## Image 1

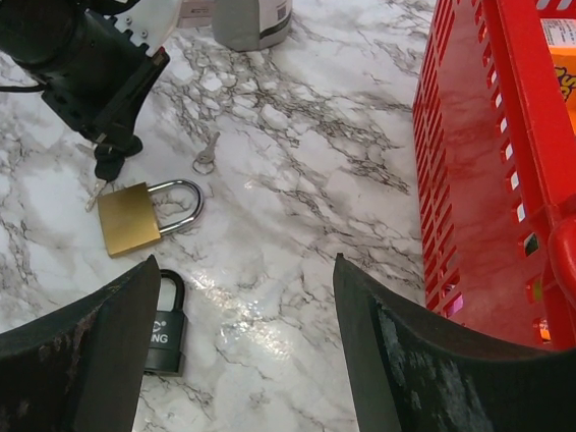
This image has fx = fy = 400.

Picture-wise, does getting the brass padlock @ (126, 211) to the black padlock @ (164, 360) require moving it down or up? Down
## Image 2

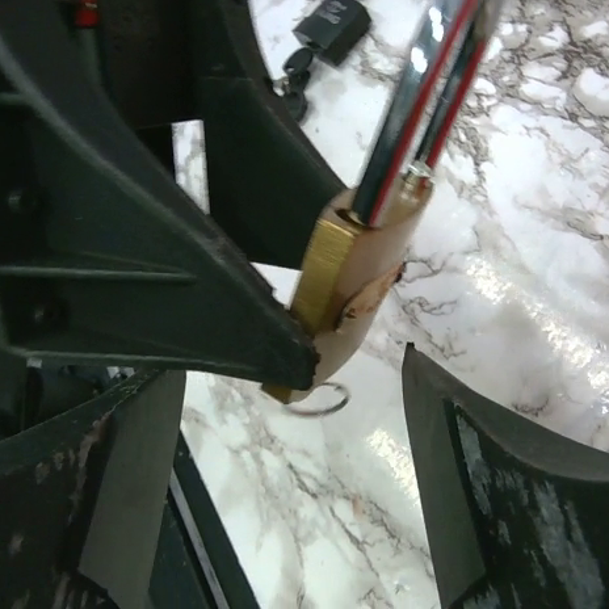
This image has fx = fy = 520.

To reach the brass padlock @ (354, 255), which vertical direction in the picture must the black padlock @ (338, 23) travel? Down
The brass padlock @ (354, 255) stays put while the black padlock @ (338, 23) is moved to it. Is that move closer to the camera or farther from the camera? Closer
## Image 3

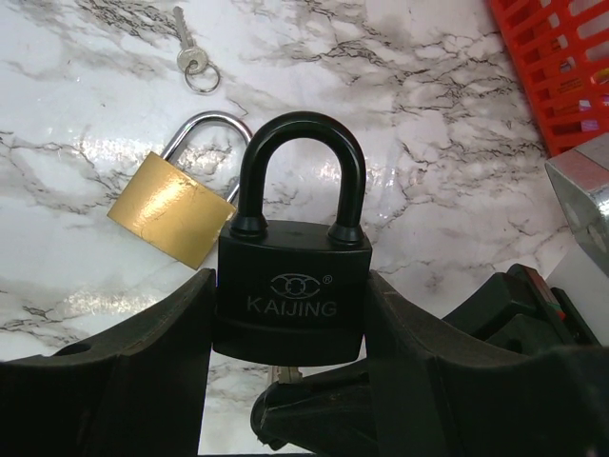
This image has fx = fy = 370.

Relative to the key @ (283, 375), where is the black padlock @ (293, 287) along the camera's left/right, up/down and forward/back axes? Right 7 mm, up 49 mm and back 49 mm
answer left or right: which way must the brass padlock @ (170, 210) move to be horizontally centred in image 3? Right
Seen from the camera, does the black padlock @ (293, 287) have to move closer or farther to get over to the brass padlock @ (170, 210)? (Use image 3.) Farther
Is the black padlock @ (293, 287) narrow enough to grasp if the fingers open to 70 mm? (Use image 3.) Yes
